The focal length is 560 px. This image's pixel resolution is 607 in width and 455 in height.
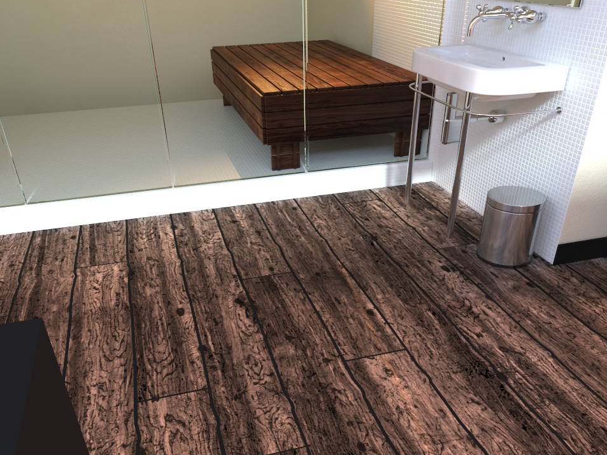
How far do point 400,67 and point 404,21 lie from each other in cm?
21

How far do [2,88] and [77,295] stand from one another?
955mm

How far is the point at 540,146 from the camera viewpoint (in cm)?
226

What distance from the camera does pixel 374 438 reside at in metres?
1.49

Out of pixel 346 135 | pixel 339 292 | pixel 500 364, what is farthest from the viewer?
pixel 346 135

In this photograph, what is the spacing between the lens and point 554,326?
75.6 inches

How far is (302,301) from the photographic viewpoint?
81.6 inches

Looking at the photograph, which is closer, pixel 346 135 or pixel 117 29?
pixel 117 29

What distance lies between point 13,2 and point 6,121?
483 mm

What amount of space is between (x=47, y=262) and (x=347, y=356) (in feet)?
4.54

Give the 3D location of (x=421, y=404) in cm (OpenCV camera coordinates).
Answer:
(34, 51, 160)

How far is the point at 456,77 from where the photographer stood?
7.07 feet

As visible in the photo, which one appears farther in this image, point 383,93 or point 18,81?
point 383,93

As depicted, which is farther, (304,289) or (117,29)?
(117,29)

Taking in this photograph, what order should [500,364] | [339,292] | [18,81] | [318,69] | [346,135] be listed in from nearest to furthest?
[500,364] → [339,292] → [18,81] → [318,69] → [346,135]

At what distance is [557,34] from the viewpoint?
2106 mm

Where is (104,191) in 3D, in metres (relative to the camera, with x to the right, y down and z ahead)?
(-0.95, -0.17, 2.69)

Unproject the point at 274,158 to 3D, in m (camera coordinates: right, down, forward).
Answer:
(-0.14, -0.35, 2.86)

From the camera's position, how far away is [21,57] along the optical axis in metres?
2.33

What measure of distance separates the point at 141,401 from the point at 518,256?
4.98 feet

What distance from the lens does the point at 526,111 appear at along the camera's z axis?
2.32 meters

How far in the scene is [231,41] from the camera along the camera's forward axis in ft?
8.35

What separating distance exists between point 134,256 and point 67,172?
56 cm
